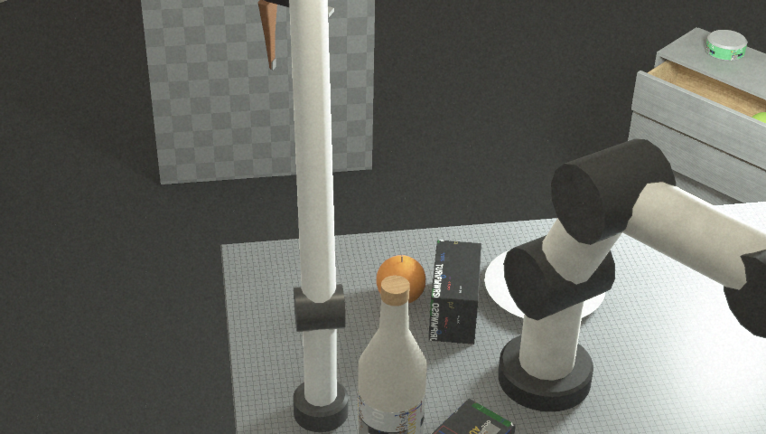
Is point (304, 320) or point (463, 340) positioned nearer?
point (304, 320)

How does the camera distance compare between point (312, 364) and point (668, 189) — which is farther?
point (312, 364)

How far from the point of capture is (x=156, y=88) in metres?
2.985

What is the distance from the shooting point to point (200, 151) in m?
3.112

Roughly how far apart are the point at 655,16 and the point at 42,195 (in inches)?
79.94

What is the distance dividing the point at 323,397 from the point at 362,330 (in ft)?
0.627

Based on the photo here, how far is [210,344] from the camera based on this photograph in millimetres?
2682

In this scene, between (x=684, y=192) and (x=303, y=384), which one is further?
(x=303, y=384)

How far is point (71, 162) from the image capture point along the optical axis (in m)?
3.233

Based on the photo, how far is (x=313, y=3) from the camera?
1280 millimetres

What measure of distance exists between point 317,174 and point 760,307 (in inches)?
19.41

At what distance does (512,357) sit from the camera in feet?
5.218

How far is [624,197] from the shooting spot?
130.4 cm

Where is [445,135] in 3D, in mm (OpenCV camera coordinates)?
(173, -225, 3375)

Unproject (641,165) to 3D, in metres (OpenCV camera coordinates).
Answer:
(0.279, -0.056, 1.323)

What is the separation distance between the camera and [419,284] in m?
1.693

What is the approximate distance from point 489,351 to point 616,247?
1.020 ft
